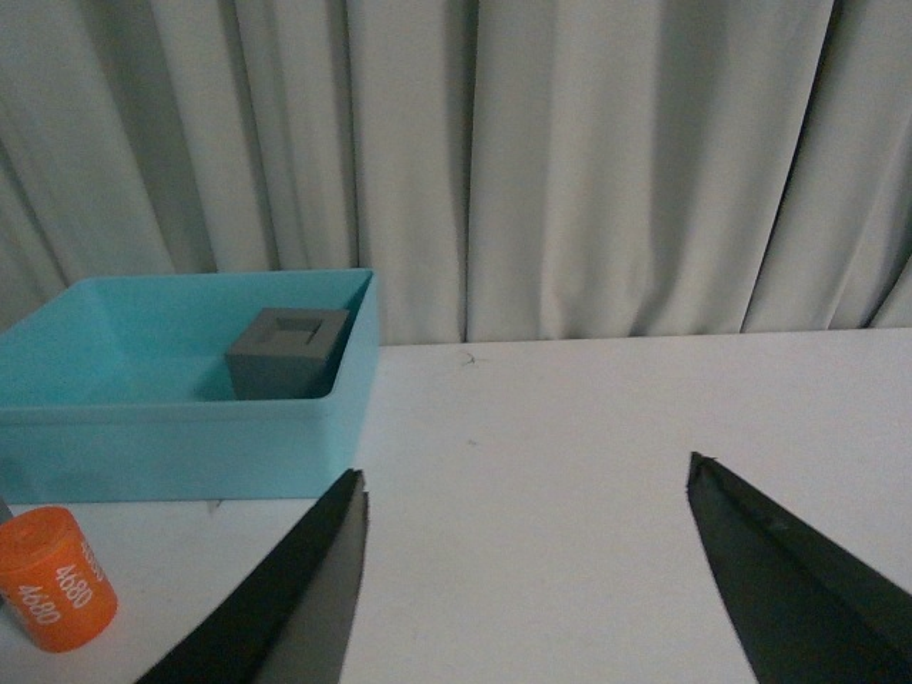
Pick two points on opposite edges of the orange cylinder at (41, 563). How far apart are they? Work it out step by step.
Physical span ≈ 9.0 cm
Edge pixels: (17, 518), (85, 643)
Span in pixels = √((85 − 17)² + (643 − 518)²) = 142 px
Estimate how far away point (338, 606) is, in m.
0.07
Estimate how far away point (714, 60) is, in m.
0.49
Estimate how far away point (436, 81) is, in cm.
50.4
